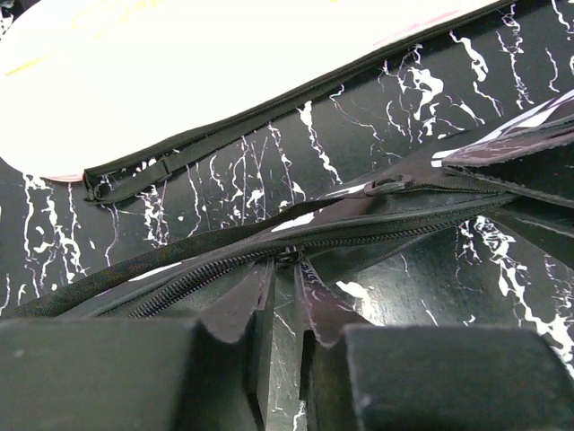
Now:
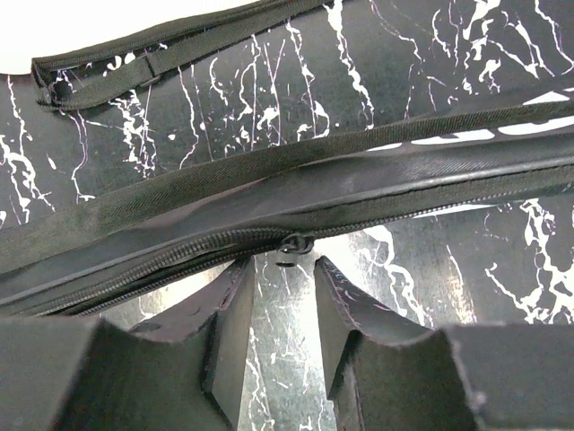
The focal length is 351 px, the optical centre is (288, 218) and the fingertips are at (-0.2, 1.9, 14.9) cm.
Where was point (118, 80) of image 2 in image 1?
[143, 178]
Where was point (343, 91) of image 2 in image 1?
[315, 171]
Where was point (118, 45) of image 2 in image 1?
[143, 154]
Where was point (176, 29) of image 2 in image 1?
[184, 138]
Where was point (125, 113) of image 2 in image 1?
[146, 203]
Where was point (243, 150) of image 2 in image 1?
[235, 225]
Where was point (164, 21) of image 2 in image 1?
[175, 134]
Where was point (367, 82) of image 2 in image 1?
[335, 162]
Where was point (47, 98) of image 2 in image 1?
[91, 196]
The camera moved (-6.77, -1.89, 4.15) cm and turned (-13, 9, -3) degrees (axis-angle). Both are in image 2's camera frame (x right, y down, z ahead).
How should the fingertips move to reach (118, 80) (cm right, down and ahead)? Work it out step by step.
In image 1: (143, 178)
Lens distortion: small
Corrected for the turn = (143, 178) rotated by (13, -9, 3) degrees = (67, 76)
Disparity in x = 67 - 118 = -51 px
Pixels from centre = 67 - 288 = -221 px
Depth = (focal length · move right - pixels from centre · move ahead) / disparity = (351 · (-6.77) - (-221) · 4.15) / (-51) = (-2376.27 - (-917.15)) / (-51) = -1459.12 / (-51) = 28.6 cm
Right of the camera ≈ -14.0 cm
Down from the camera ≈ -11.4 cm
From the fingertips = (right, down, depth) - fingertips = (-14.0, -11.4, 28.6) - (-0.2, 1.9, 14.9) = (-13.8, -13.3, 13.7) cm
Between the fingers? no
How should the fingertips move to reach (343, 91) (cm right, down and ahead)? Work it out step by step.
In image 1: (315, 171)
Lens distortion: small
Corrected for the turn = (315, 171) rotated by (13, -9, 3) degrees = (264, 86)
Disparity in x = 264 - 343 = -79 px
Pixels from centre = 264 - 288 = -24 px
Depth = (focal length · move right - pixels from centre · move ahead) / disparity = (351 · (-6.77) - (-24) · 4.15) / (-79) = (-2376.27 - (-99.6)) / (-79) = -2276.67 / (-79) = 28.8 cm
Right of the camera = (x - centre x) · depth / focal length = (343 - 288) · 28.8 / 351 = 4.5 cm
Down from the camera = (y - centre y) · depth / focal length = (91 - 218) · 28.8 / 351 = -10.4 cm
From the fingertips = (right, down, depth) - fingertips = (4.5, -10.4, 28.8) - (-0.2, 1.9, 14.9) = (4.7, -12.3, 13.9) cm
Between the fingers? no
